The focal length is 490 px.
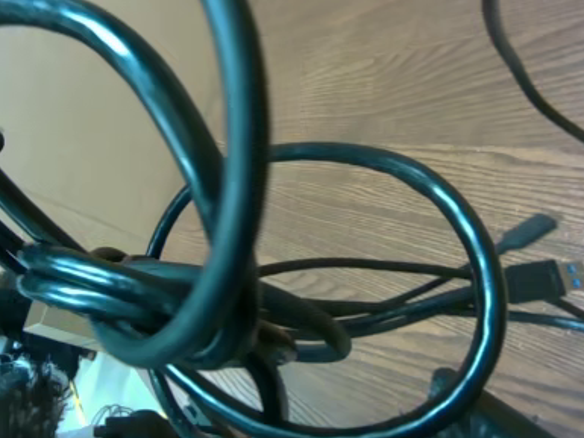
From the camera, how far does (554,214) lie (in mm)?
383

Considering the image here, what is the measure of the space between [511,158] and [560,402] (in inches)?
7.67

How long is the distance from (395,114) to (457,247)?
193 millimetres

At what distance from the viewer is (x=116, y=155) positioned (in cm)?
93.5

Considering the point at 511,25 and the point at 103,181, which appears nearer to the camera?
the point at 511,25

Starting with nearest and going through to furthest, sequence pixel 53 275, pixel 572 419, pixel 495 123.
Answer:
pixel 53 275, pixel 572 419, pixel 495 123

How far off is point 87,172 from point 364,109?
0.57 meters

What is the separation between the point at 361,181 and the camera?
561 mm

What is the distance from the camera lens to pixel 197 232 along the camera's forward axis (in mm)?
833

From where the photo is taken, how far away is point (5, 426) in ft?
0.23

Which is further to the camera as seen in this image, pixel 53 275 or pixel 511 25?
pixel 511 25

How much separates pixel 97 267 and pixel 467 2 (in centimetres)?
57.0

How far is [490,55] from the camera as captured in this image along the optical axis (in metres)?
0.49

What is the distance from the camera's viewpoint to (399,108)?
0.56 metres

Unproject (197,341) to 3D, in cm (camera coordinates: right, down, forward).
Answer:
(-1.3, 1.7, 6.9)

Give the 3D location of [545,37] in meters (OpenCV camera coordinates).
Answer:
(0.222, -0.161, 0.450)

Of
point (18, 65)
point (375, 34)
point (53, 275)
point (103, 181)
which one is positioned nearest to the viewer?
point (53, 275)

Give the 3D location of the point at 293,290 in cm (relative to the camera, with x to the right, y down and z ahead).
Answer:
(0.0, 8.3, 57.7)

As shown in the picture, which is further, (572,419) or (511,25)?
(511,25)

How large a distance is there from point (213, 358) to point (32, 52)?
936mm

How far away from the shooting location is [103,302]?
76 millimetres

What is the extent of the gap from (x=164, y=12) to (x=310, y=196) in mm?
574

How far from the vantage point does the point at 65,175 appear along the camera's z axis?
88.7 centimetres
